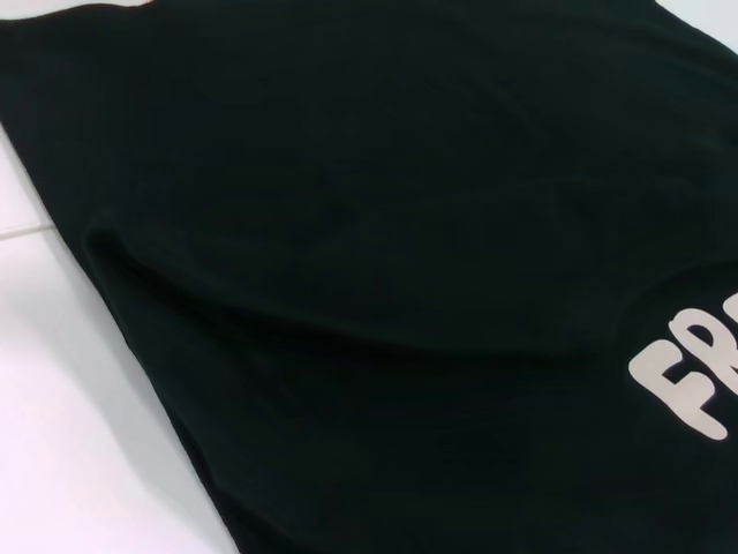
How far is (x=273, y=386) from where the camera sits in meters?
0.26

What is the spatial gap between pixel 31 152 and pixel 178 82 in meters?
0.09

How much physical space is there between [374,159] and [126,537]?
0.23 metres

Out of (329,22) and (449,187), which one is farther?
(329,22)

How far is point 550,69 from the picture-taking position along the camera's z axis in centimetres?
48.1

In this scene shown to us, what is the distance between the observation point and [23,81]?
35.5cm

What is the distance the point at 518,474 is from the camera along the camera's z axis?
25.1 centimetres

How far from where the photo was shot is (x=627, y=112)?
46.3cm

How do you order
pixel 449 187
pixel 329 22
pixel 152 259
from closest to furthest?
pixel 152 259 < pixel 449 187 < pixel 329 22

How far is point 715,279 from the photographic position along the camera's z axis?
14.03 inches

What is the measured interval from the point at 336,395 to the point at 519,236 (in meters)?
0.14

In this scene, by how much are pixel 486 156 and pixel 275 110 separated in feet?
0.39

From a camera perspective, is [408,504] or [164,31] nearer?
[408,504]

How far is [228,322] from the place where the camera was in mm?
273

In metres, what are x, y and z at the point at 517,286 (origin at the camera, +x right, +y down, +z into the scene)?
(0.072, 0.003, 0.324)

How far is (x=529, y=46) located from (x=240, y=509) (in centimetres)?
39.3

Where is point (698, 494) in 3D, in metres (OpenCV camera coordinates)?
(0.124, 0.078, 0.261)

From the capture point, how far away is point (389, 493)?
0.778 feet

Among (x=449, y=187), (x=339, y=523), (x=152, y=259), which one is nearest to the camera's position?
(x=339, y=523)

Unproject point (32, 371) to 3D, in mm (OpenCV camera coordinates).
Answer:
(-116, 32, 250)

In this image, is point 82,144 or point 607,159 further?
point 607,159

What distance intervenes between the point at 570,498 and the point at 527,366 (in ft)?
0.18

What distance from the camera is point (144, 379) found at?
256 mm
